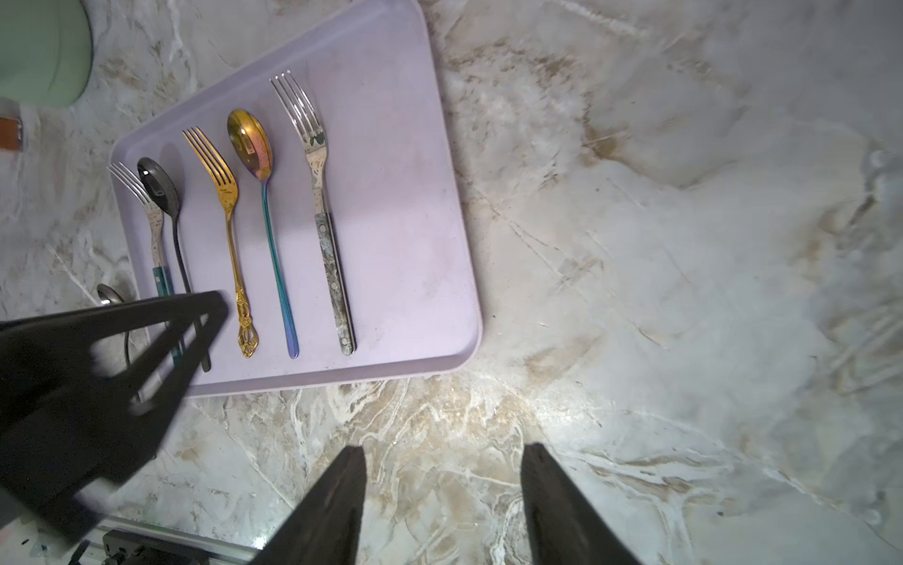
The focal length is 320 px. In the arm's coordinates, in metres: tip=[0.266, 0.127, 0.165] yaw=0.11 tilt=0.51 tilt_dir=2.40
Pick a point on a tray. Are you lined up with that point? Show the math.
Tray: pixel (362, 61)
Where the gripper would land: (516, 336)
Gap right in the image ≈ -0.124 m
Gap up in the image ≈ 0.197 m
Image right, in the arm's axes = (cos(yaw), sin(yaw)) = (cos(0.11), sin(0.11)) = (0.994, 0.110)
Image up, in the arm's axes = (-sin(yaw), cos(yaw)) = (-0.110, 0.994)
Move = gap right * image right + gap up * image up = -0.124 * (0.994, 0.110) + 0.197 * (-0.110, 0.994) = (-0.145, 0.182) m
Target = tip + move = (0.266, 0.127) + (-0.145, 0.182) = (0.121, 0.309) m
Distance to move = sqrt((-0.145)^2 + 0.182^2) = 0.233 m
Lined up (within 0.02 m)? 0.233 >= 0.02, so no
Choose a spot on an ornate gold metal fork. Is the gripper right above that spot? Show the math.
Ornate gold metal fork: pixel (224, 179)
Where the gripper would land: (516, 336)
Gap right in the image ≈ -0.275 m
Gap up in the image ≈ 0.120 m
Image right, in the arm's axes = (cos(yaw), sin(yaw)) = (cos(0.11), sin(0.11)) = (0.994, 0.110)
Image up, in the arm's axes = (-sin(yaw), cos(yaw)) = (-0.110, 0.994)
Move = gap right * image right + gap up * image up = -0.275 * (0.994, 0.110) + 0.120 * (-0.110, 0.994) = (-0.287, 0.089) m
Target = tip + move = (0.266, 0.127) + (-0.287, 0.089) = (-0.021, 0.216) m
Distance to move = sqrt((-0.287)^2 + 0.089^2) = 0.300 m
Lined up (within 0.02 m)? 0.300 >= 0.02, so no
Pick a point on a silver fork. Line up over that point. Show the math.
Silver fork: pixel (296, 102)
Where the gripper would land: (516, 336)
Gap right in the image ≈ -0.191 m
Gap up in the image ≈ 0.176 m
Image right, in the arm's axes = (cos(yaw), sin(yaw)) = (cos(0.11), sin(0.11)) = (0.994, 0.110)
Image up, in the arm's axes = (-sin(yaw), cos(yaw)) = (-0.110, 0.994)
Move = gap right * image right + gap up * image up = -0.191 * (0.994, 0.110) + 0.176 * (-0.110, 0.994) = (-0.209, 0.154) m
Target = tip + move = (0.266, 0.127) + (-0.209, 0.154) = (0.057, 0.281) m
Distance to move = sqrt((-0.209)^2 + 0.154^2) = 0.260 m
Lined up before the move (within 0.02 m)? 0.260 >= 0.02, so no
